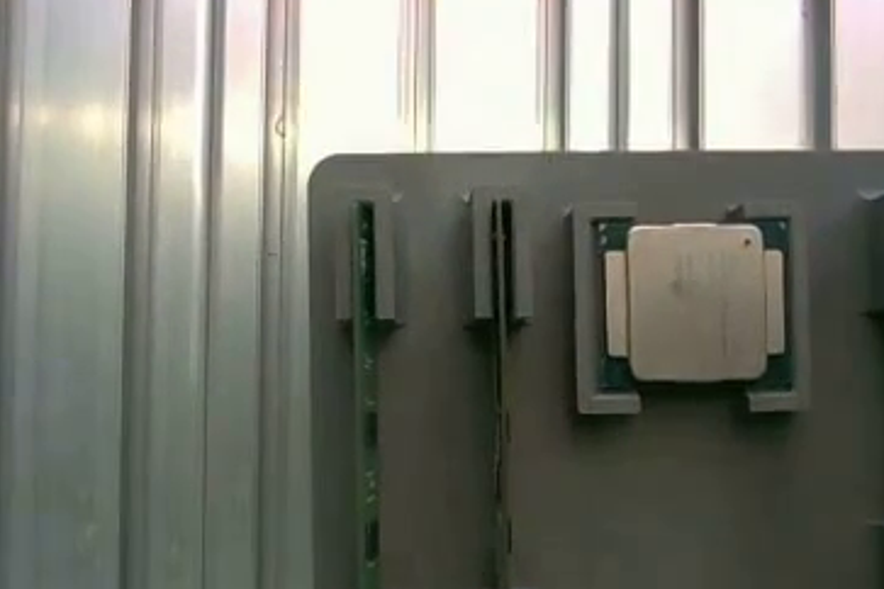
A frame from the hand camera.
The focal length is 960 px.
**Question:** how far the inner ram stick at (498,453) from the outer ram stick at (366,478)
**Answer:** roughly 4 cm

**Question:** What does the square silver processor at (695,298) measure across?
**Answer:** roughly 4 cm

**Question:** What distance separates the outer ram stick at (366,478) from the camera?
**Answer:** roughly 25 cm

